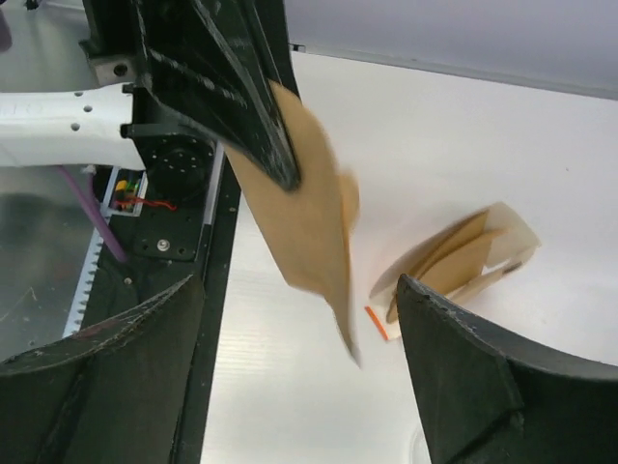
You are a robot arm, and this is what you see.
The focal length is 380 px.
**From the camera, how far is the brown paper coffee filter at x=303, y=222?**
roughly 0.159 metres

